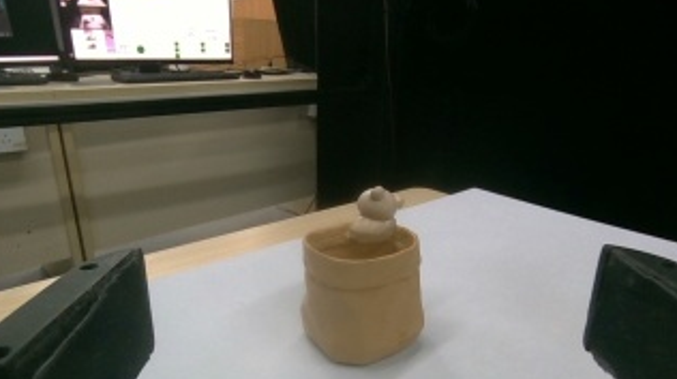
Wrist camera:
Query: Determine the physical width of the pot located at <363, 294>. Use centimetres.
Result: 7.2 centimetres
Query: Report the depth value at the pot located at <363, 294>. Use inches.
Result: 10.9 inches
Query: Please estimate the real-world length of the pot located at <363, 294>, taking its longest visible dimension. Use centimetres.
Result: 11.3 centimetres
